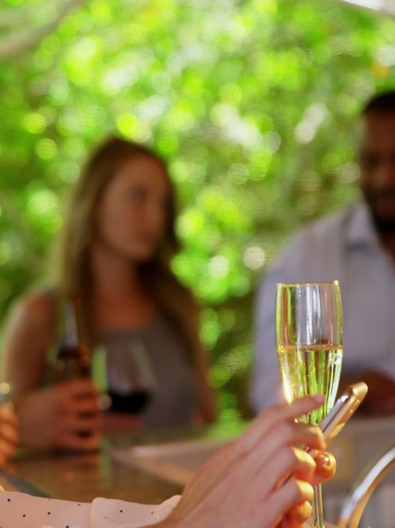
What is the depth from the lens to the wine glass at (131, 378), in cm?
314.8
